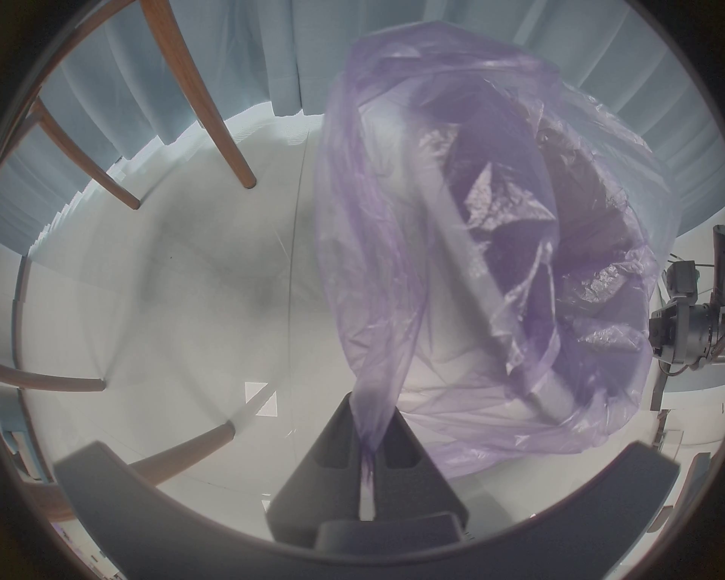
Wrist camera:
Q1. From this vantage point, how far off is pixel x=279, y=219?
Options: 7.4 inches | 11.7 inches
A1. 11.7 inches

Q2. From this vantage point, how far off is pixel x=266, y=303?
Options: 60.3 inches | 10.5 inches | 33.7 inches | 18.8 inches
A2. 10.5 inches

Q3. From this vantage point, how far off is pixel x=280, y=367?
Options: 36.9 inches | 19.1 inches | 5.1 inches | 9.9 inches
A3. 9.9 inches

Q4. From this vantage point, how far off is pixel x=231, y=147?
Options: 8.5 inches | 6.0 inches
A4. 8.5 inches

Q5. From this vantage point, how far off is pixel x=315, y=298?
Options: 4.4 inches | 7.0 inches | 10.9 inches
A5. 10.9 inches

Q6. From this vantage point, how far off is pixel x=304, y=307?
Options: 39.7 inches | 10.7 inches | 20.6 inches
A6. 10.7 inches

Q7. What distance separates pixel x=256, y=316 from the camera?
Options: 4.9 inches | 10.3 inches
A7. 10.3 inches

